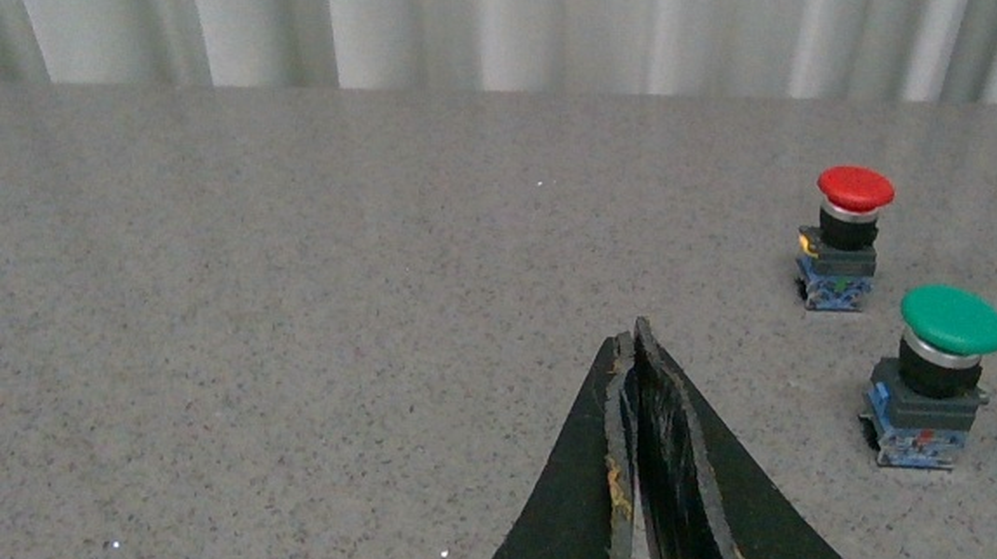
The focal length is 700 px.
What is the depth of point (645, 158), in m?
0.553
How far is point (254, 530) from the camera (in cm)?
26.6
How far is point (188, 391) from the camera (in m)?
0.329
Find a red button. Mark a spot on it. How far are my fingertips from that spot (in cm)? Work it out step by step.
Where the fingertips would meet: at (625, 330), depth: about 10.2 cm
Red button: at (855, 190), depth: about 35.2 cm
Ahead = object depth - fingertip depth = 35.2 - 10.2 = 25.0 cm
Right of the fingertips: about 14.3 cm
Down from the fingertips: about -2.6 cm
Distance = sqrt(ahead^2 + right^2 + down^2) = sqrt(25.0^2 + 14.3^2 + (-2.6)^2) = 28.9 cm
